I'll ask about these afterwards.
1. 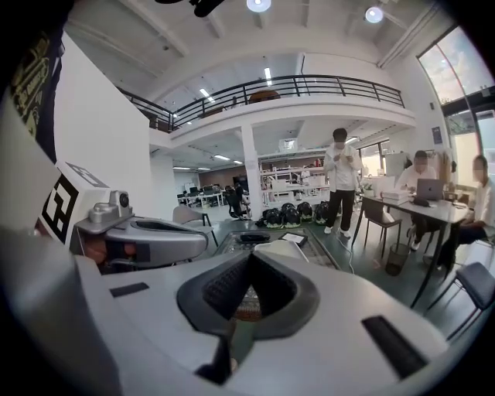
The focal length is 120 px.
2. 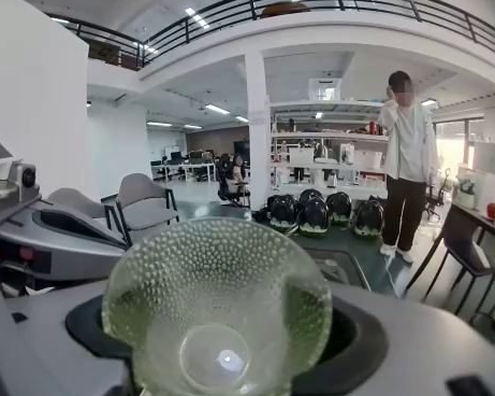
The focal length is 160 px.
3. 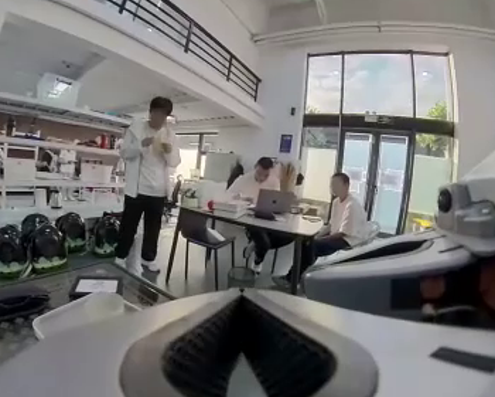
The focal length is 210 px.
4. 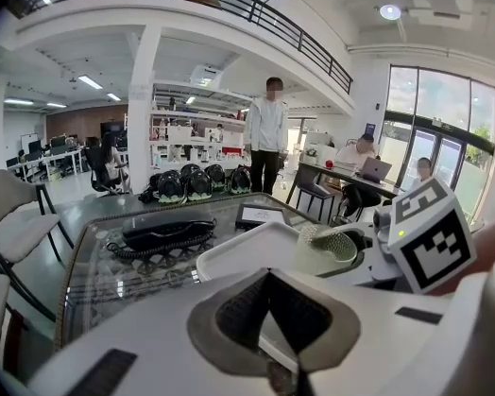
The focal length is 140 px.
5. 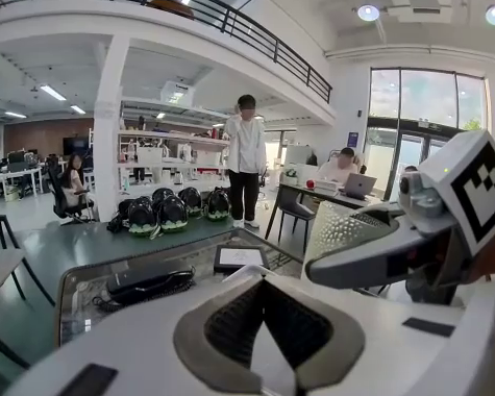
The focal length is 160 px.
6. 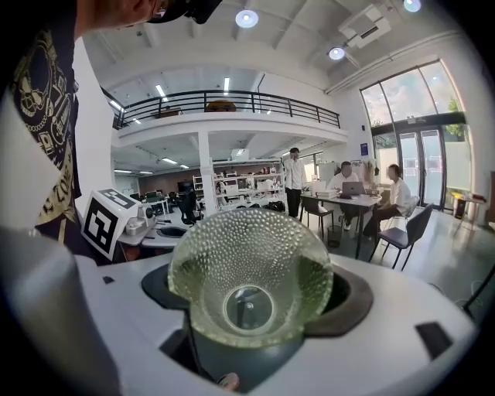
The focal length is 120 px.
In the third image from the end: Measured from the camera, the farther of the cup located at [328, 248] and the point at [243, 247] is the point at [243, 247].
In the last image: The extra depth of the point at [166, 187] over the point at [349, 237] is 4.68 meters.
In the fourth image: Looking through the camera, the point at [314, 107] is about 4.27 meters away.
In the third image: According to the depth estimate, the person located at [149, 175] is 1.83 meters from the camera.
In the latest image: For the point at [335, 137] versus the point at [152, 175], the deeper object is the point at [152, 175].
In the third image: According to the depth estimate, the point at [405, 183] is 3.92 meters from the camera.
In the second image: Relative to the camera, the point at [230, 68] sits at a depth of 2.69 meters.
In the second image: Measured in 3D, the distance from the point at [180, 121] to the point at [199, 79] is 2.69 meters.
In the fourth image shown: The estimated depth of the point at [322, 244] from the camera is 0.17 meters.
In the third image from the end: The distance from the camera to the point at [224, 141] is 2.31 meters.
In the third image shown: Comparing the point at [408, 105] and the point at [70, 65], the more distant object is the point at [408, 105].
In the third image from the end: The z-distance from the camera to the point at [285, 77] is 2.69 meters.
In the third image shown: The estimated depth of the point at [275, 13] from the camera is 4.50 meters.
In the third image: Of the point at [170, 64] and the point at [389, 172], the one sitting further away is the point at [389, 172].
